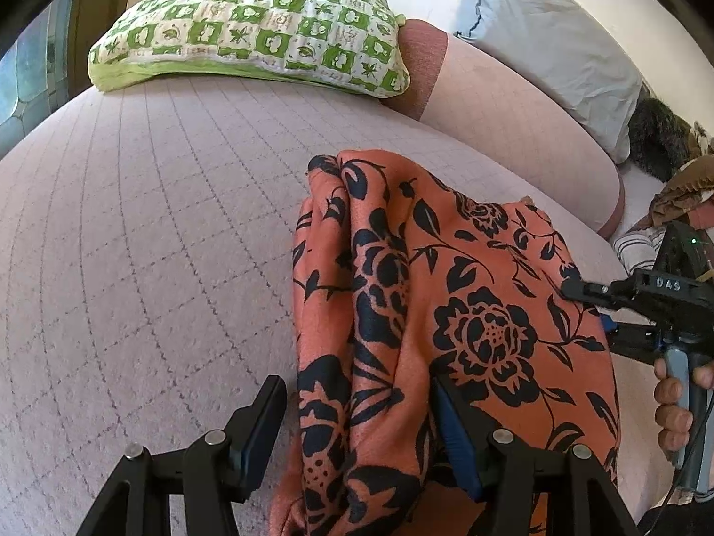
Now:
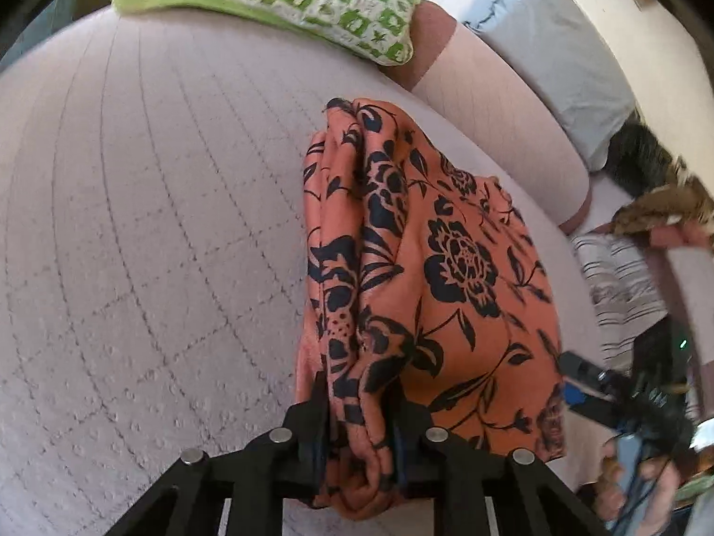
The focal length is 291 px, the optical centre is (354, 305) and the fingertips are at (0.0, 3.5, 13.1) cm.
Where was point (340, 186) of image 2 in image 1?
[319, 285]
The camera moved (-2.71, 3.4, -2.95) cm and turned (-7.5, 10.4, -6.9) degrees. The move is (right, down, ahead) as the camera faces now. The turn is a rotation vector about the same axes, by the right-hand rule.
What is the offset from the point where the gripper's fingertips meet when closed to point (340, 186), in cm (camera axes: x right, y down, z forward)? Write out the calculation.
Match in image 1: (319, 285)
Lens distortion: small
With the camera's turn undone = (319, 285) rotated by (7.5, -10.4, 6.9) degrees = (268, 237)
Shift in x = 268 − 340 = -72 px
Pixels from centre = 268 − 354 = -86 px
Depth = (focal length × move right − pixels from centre × move ahead) ÷ shift = (291 × (-2.71) − (-86) × (-2.95)) ÷ (-72) = (-788.61 − 253.7) ÷ (-72) = -1042.31 ÷ (-72) = 14.5 cm
Right of the camera ≈ -0.7 cm
Down from the camera ≈ -6.2 cm
Offset = (right, down, depth) − fingertips = (-0.7, -6.2, 14.5) − (0.0, 3.5, 13.1) = (-0.7, -9.7, 1.4) cm
Between the fingers? no
